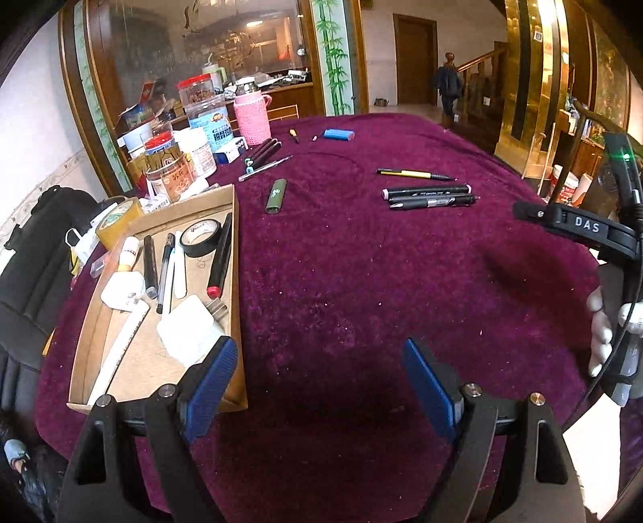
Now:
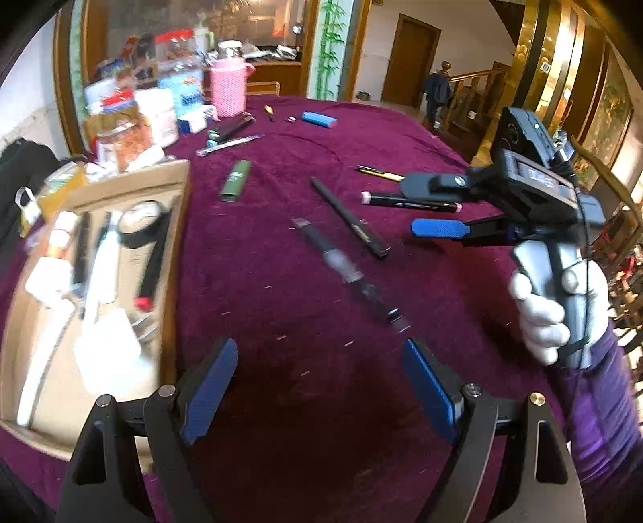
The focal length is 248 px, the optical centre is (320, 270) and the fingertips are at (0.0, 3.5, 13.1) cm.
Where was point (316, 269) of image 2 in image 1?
[349, 255]
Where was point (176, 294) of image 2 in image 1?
[238, 284]
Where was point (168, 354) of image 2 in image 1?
[235, 326]
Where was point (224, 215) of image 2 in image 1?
[269, 223]
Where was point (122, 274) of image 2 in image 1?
[189, 277]
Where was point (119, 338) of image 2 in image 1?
[196, 318]
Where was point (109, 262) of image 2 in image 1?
[177, 269]
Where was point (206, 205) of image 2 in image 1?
[254, 218]
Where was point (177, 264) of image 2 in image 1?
[237, 263]
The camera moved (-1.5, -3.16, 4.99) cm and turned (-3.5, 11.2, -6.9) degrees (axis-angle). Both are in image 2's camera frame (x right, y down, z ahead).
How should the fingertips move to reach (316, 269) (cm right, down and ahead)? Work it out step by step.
Same point in image 1: (349, 255)
Lens distortion: small
Without the rotation = (349, 255) rotated by (3.5, -11.2, 6.9) degrees = (303, 240)
Parallax in y = 240 - 269 = -29 px
Pixels from centre = 240 - 270 = -30 px
Depth = (focal length * move down - pixels from centre * move ahead) / parallax = (248 * (-3.16) - (-30) * 4.99) / (-29) = (-783.68 - (-149.7)) / (-29) = -633.98 / (-29) = 21.9 cm
Right of the camera = (x - centre x) * depth / focal length = (316 - 320) * 21.9 / 248 = -0.4 cm
Down from the camera = (y - centre y) * depth / focal length = (269 - 270) * 21.9 / 248 = -0.1 cm
From the fingertips = (right, down, depth) - fingertips = (-0.4, -0.1, 21.9) - (0.0, 3.5, 13.1) = (-0.4, -3.6, 8.8) cm
Would the fingertips close on that exact spot? no
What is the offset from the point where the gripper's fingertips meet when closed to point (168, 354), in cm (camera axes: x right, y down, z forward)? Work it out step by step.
Same point in image 1: (235, 326)
Lens distortion: too large to triangulate
Depth ≈ 12.9 cm
Right of the camera ≈ -9.7 cm
Down from the camera ≈ 5.3 cm
From the fingertips = (right, down, depth) - fingertips = (-9.7, 5.3, 12.9) - (0.0, 3.5, 13.1) = (-9.7, 1.8, -0.2) cm
Would the fingertips close on that exact spot? no
